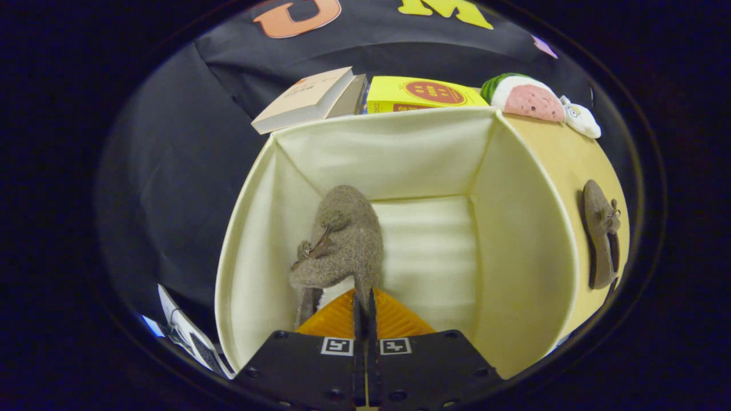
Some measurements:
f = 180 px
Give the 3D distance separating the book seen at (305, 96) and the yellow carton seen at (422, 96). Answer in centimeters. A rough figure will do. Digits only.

23

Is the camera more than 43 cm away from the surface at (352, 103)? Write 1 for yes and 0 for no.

0

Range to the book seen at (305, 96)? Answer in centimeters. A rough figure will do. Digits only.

28

